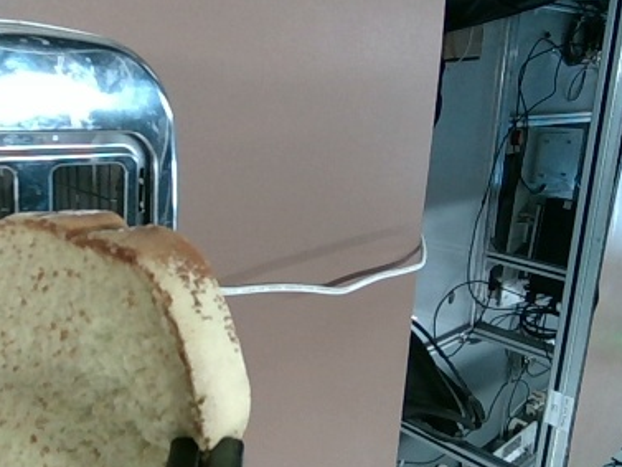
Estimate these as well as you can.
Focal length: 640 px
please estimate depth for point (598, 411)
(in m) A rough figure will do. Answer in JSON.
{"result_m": 1.50}

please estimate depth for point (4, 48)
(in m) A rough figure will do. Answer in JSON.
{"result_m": 0.24}

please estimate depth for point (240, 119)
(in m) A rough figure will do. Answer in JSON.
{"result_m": 0.56}

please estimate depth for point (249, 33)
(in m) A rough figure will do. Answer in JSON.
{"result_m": 0.55}

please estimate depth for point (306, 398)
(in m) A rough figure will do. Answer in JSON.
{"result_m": 0.71}

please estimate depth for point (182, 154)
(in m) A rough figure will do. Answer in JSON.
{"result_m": 0.52}

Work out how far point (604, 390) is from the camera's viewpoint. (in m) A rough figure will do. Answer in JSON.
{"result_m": 1.50}

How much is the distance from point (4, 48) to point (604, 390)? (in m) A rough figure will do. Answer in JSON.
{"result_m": 1.54}

